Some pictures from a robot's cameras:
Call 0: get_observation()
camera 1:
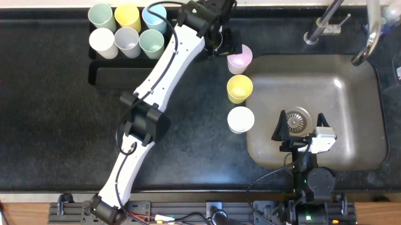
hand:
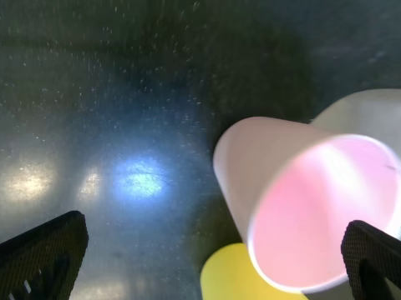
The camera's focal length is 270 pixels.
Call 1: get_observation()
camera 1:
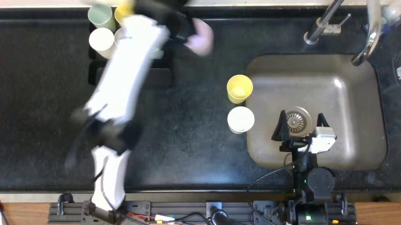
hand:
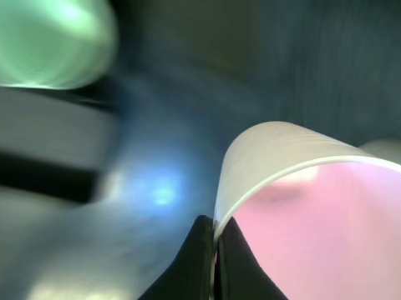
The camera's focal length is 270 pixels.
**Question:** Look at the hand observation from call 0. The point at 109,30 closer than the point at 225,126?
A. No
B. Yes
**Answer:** B

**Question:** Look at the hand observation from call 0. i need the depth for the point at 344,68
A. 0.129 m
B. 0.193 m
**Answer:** B

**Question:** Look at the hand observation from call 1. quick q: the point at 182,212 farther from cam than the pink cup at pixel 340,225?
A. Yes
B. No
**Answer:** A

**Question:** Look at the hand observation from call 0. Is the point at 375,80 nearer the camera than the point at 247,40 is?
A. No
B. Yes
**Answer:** A

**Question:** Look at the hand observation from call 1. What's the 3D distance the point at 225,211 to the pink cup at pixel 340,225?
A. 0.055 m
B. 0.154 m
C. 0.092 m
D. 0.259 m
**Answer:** C

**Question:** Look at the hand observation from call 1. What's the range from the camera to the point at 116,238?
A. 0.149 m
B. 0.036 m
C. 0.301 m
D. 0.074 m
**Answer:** C

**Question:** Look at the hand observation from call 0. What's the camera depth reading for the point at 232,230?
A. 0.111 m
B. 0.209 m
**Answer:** B

